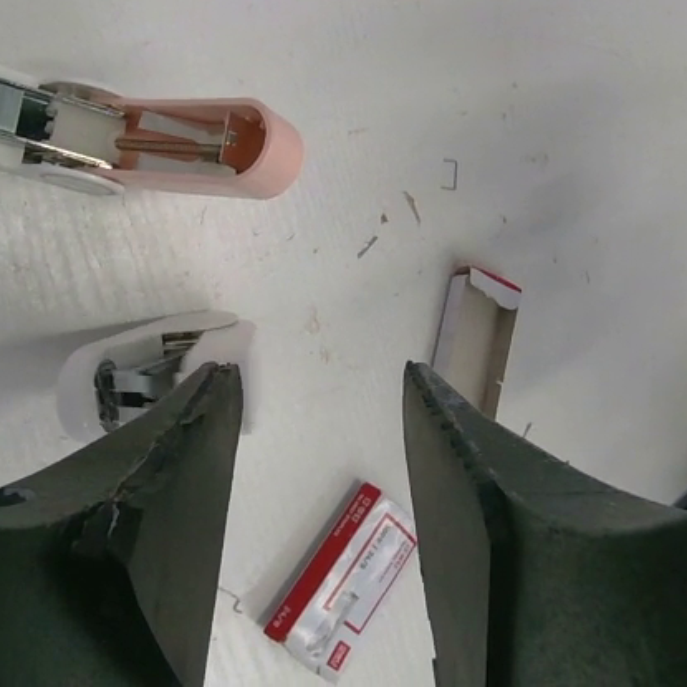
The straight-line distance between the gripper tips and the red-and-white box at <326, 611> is 13.6 cm.
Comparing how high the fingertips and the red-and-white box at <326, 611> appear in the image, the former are higher.
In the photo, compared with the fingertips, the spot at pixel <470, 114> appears higher.
